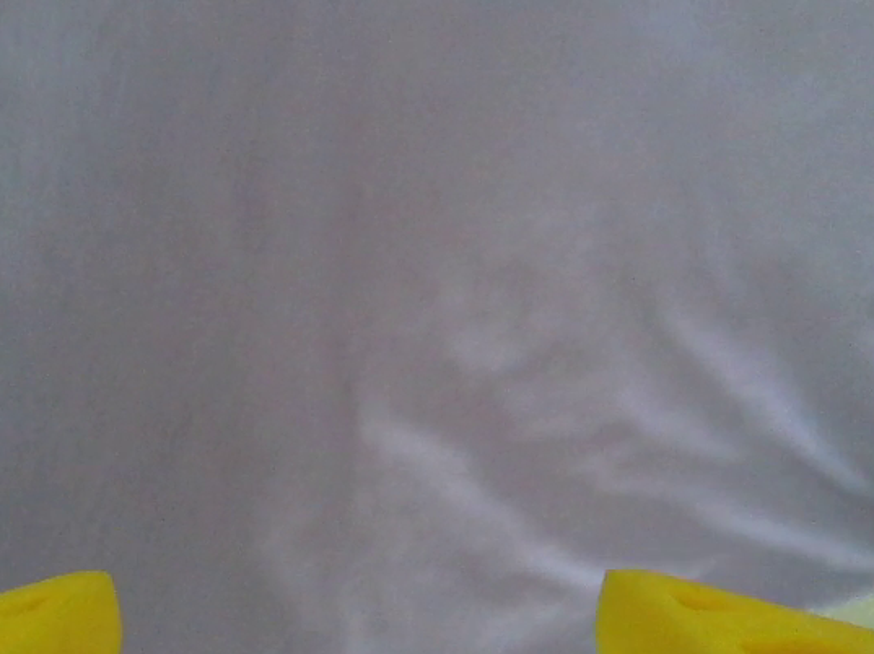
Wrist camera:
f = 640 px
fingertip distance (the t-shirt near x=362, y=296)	13.1 centimetres
